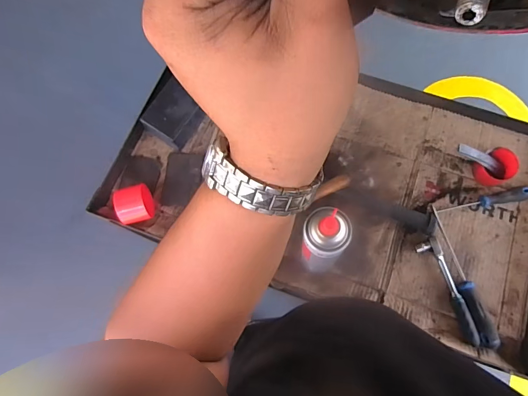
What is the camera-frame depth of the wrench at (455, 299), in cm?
62.8
